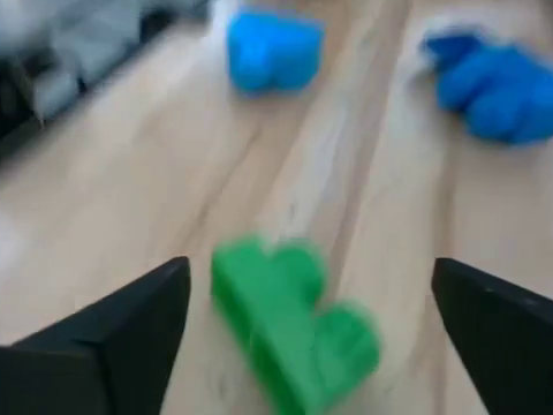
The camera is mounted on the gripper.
Question: Give the depth of the spot at pixel 472,243 relative to the camera. (Unit: cm) Just the number.
Answer: 18.1

Question: Find the depth of the spot at pixel 196,55. (Unit: cm) Just the number.
Answer: 29.1

Question: Pick the farther one: the spot at pixel 186,190 or the spot at pixel 347,341.
Answer: spot at pixel 186,190

Question: Tell me the distance from the viewpoint to the spot at pixel 126,273. (Unit: cm) Just the number.
Answer: 16.5

Question: What depth does the camera see the spot at pixel 315,77 at in cm? Just the number.
Answer: 27.6

Question: Let me know the depth of the spot at pixel 385,98. (Unit: cm) Just the number.
Answer: 26.1

Question: If you measured straight from the spot at pixel 186,190 to the spot at pixel 347,341 with a ruler, what would you get in cm? Just the number.
Answer: 11.8

